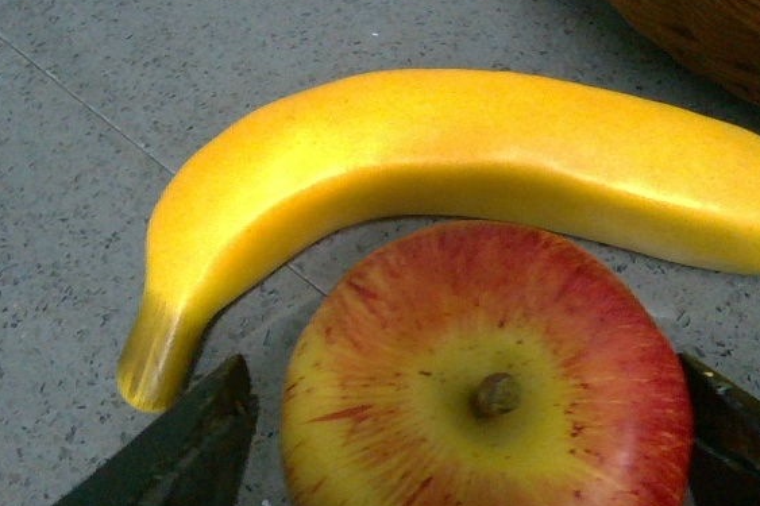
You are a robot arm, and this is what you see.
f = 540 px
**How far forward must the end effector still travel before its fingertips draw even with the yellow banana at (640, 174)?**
4.6 centimeters.

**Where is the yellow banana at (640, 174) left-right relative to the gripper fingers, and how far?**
Right by 5.0 centimeters.

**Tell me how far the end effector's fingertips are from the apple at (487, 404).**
2.4 centimeters.

